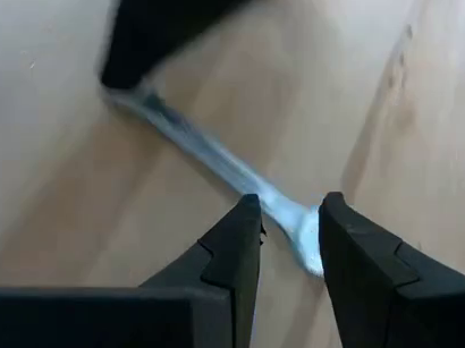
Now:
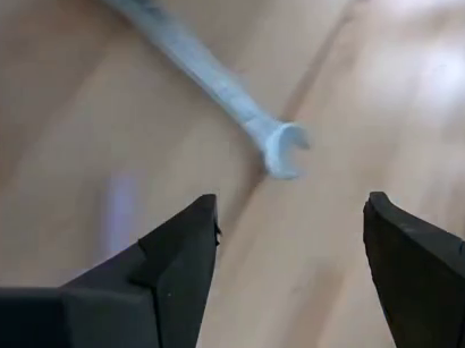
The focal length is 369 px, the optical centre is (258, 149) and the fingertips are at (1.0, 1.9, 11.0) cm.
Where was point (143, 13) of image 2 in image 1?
[169, 123]
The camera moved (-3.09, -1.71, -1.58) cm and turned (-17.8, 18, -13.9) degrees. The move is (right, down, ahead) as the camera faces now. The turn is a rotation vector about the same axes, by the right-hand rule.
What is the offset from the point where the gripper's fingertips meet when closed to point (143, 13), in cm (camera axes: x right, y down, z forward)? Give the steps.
Same point in image 1: (169, 123)
Lens distortion: small
Corrected for the turn = (169, 123) rotated by (17.8, -18, 13.9) degrees = (44, -55)
Shift in x = 44 - 143 = -99 px
Pixels from centre = 44 - 258 = -214 px
Depth = (focal length × move right - pixels from centre × move ahead) / shift = (369 × (-3.09) - (-214) × (-1.58)) / (-99) = (-1140.21 - 338.12) / (-99) = -1478.33 / (-99) = 14.9 cm
Right of the camera = (x - centre x) × depth / focal length = (143 - 258) × 14.9 / 369 = -4.6 cm
Down from the camera = (y - centre y) × depth / focal length = (13 - 149) × 14.9 / 369 = -5.5 cm
From the fingertips = (right, down, depth) - fingertips = (-4.6, -5.5, 14.9) - (1.0, 1.9, 11.0) = (-5.6, -7.4, 3.9) cm
Between the fingers? no
